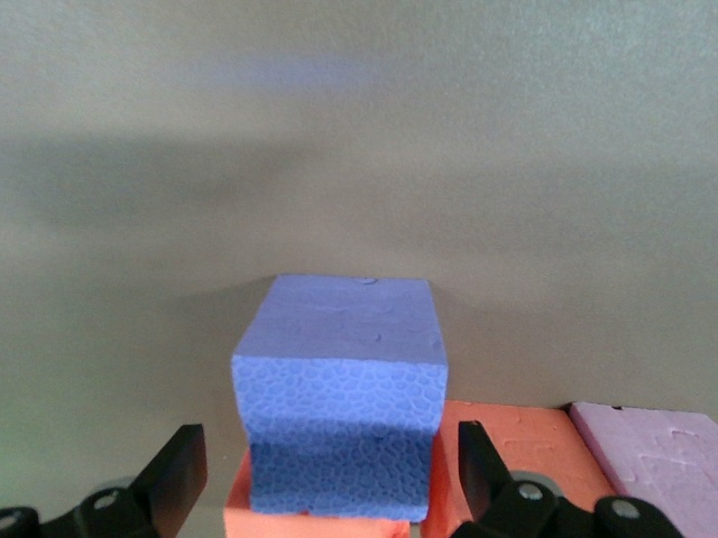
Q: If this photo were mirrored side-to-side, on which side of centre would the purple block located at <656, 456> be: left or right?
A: left
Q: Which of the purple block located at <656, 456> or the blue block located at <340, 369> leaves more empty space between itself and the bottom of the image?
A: the blue block
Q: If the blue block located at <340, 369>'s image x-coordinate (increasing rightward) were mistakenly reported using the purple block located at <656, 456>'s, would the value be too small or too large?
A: too large
